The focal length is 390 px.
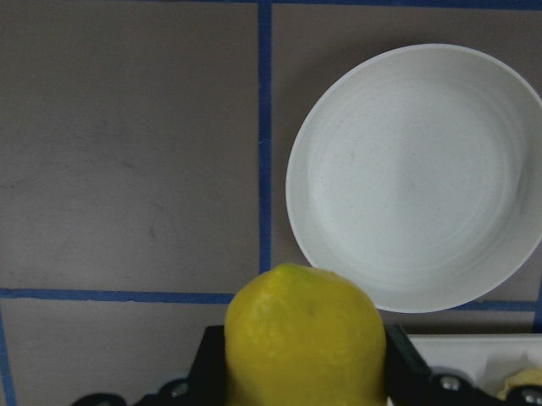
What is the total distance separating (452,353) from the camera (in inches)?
13.55

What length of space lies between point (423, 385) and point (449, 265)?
23.1 cm

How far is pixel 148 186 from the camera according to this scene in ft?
1.034

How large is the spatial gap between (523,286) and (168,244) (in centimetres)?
30.0

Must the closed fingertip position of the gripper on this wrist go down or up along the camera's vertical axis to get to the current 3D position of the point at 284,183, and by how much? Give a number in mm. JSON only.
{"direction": "up", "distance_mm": 73}

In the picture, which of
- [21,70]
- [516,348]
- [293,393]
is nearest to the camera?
[293,393]

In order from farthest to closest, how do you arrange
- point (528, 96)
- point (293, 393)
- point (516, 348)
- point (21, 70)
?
point (516, 348), point (21, 70), point (528, 96), point (293, 393)

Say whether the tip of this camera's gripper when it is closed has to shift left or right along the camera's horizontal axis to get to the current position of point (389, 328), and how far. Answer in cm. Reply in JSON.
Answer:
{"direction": "right", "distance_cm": 3.2}

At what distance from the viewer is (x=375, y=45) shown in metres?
0.286

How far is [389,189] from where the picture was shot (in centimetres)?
30.9

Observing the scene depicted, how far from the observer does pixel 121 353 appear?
0.354 meters

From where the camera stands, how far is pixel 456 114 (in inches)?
11.53

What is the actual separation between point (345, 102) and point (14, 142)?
257 millimetres

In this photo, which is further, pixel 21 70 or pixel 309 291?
pixel 21 70

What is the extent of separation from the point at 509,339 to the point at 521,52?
234 mm

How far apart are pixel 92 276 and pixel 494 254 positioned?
330 millimetres

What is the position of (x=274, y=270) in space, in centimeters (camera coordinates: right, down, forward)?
(0.1, 2.4, 14.0)

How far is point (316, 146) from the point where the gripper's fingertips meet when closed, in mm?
170

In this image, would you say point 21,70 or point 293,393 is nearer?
point 293,393

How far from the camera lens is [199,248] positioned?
32.8 centimetres

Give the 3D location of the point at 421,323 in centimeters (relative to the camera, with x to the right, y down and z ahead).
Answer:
(12.9, 10.5, 34.2)

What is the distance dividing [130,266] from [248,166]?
0.433ft

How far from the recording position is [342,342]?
0.393ft

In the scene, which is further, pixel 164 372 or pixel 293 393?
pixel 164 372

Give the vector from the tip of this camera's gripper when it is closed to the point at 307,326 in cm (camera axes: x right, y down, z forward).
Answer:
(-0.1, -2.0, -4.0)

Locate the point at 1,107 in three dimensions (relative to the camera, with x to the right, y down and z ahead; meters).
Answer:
(-0.209, -0.073, 0.301)

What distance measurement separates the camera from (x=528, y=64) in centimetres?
28.7
